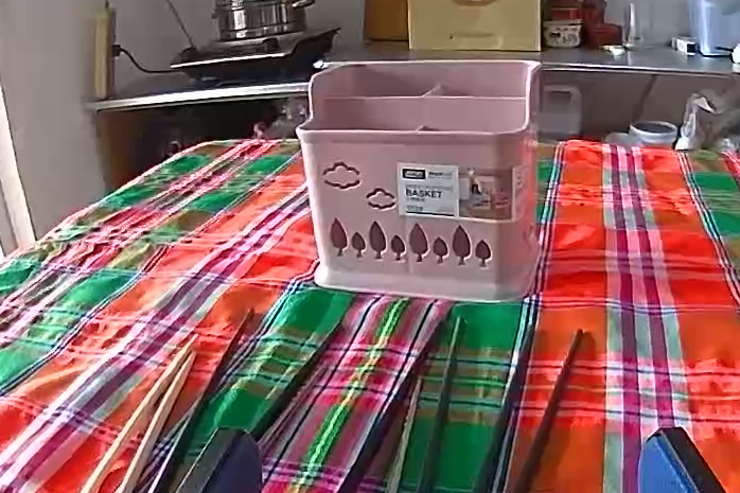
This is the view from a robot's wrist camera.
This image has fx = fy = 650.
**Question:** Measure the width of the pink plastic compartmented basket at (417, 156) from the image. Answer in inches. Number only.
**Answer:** 5.8

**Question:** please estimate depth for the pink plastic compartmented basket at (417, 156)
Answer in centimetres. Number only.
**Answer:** 38.8

